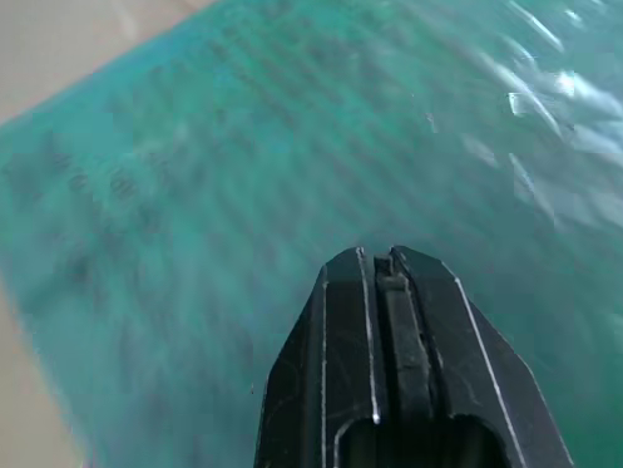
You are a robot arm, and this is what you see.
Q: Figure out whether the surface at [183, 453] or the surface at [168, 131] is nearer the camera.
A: It's the surface at [183, 453].
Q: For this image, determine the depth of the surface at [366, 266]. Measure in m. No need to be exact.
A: I'd estimate 0.08 m.
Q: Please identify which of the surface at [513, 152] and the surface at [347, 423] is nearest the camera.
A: It looks like the surface at [347, 423] is nearer.
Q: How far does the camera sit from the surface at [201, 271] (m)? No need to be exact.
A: 0.11 m, roughly.
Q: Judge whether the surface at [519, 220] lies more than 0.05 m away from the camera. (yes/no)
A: Yes
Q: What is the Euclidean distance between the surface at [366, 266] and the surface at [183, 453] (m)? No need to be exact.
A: ~0.05 m
